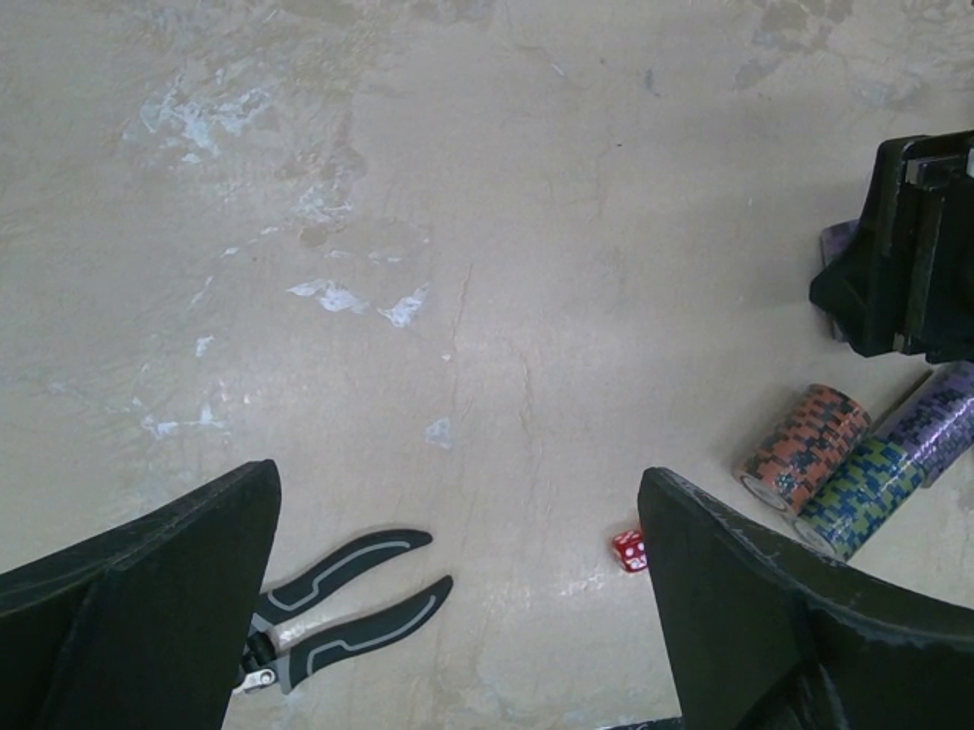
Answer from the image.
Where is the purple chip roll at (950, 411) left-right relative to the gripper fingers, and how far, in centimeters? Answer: 26.2 to the right
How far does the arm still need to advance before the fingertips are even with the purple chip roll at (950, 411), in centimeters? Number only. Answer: 14.2
